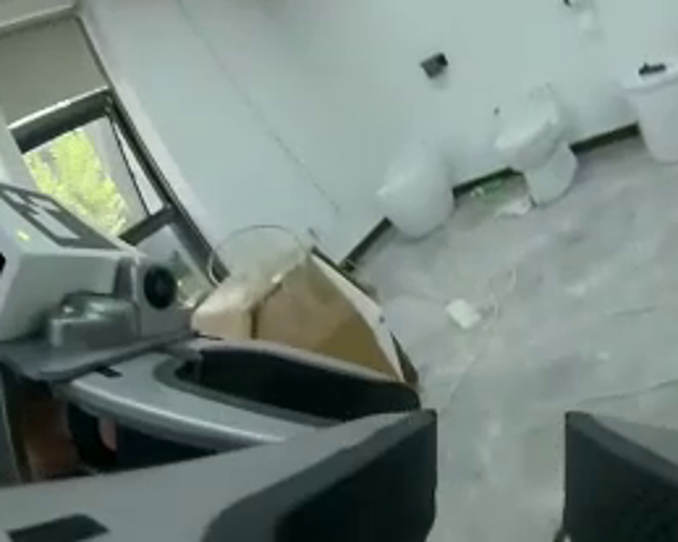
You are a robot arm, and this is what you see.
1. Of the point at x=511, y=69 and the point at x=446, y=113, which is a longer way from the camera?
Looking at the point at x=511, y=69 and the point at x=446, y=113, the one further back is the point at x=446, y=113.
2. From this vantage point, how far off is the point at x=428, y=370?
The range from the camera to the point at x=428, y=370 is 1.51 meters.
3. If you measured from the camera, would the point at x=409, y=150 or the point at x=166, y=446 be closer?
Of the point at x=409, y=150 and the point at x=166, y=446, the camera is closer to the point at x=166, y=446.
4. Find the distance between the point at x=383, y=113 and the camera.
Relative to the camera, the point at x=383, y=113 sits at a depth of 3.09 meters.
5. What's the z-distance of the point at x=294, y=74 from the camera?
The z-distance from the camera to the point at x=294, y=74 is 3.15 meters.
